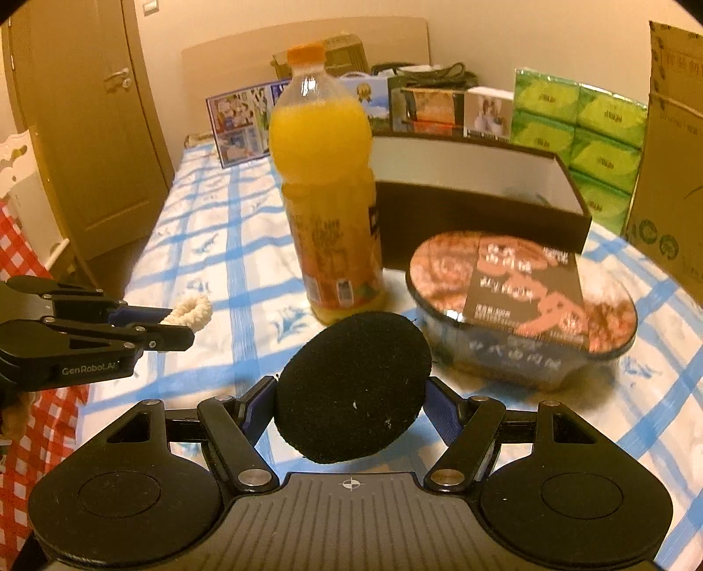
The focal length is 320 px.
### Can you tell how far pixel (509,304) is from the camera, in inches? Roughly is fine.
I'd estimate 9 in.

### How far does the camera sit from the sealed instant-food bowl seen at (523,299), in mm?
Roughly 229 mm.

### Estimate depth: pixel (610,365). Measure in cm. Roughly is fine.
It's 26 cm away.

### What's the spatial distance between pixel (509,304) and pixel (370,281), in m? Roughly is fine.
Just about 0.14 m.

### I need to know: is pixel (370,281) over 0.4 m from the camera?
No

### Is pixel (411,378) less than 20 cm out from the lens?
Yes

